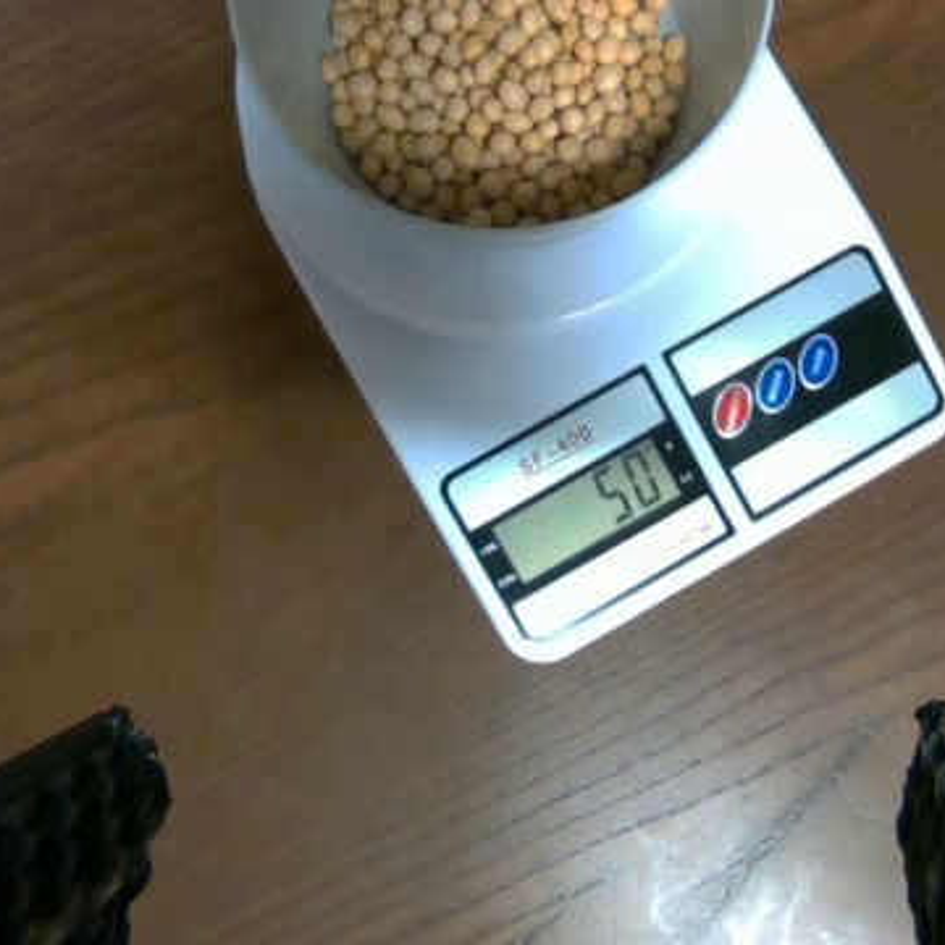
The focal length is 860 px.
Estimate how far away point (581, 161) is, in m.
0.221
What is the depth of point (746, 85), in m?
0.181
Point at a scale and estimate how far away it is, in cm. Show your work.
Location: (623, 437)
Endpoints: (360, 386), (817, 131)
Apparent size = √((817 - 360)² + (386 - 131)²) = 523 px
True size ≈ 15.1 cm
Depth = focal length × true size / apparent size = 860 × 15.1 / 523 = 24.8 cm
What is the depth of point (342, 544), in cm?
26.0
